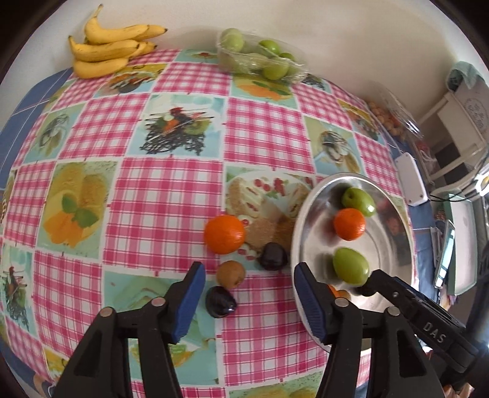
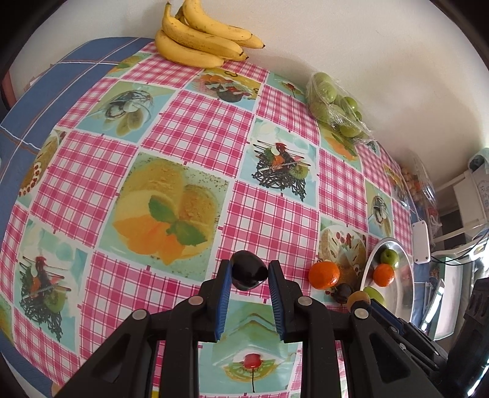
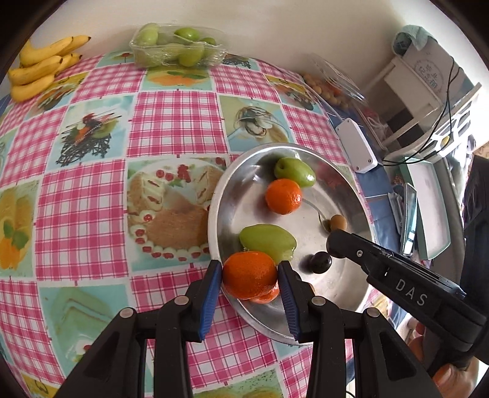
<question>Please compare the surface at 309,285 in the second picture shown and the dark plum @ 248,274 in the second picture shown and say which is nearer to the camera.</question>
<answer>The dark plum @ 248,274 in the second picture shown</answer>
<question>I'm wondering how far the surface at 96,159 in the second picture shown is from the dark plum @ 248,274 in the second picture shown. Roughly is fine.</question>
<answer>0.21 m</answer>
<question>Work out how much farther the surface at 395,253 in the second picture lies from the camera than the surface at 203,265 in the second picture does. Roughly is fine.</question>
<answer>0.08 m</answer>
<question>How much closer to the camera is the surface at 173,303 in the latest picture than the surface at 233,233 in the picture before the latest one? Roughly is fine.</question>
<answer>0.13 m</answer>
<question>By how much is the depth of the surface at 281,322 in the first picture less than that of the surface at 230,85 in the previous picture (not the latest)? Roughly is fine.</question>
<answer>0.10 m</answer>
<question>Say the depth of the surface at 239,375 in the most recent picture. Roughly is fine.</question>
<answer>0.14 m</answer>
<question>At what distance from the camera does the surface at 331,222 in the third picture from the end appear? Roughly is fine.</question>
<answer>0.22 m</answer>
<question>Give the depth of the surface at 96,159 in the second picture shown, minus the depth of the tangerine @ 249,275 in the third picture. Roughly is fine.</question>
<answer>0.05 m</answer>
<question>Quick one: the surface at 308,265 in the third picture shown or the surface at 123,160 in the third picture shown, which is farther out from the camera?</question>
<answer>The surface at 308,265 in the third picture shown</answer>
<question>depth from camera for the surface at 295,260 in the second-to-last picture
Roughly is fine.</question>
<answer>0.22 m</answer>
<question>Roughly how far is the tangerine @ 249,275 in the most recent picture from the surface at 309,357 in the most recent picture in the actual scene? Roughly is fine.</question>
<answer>0.16 m</answer>
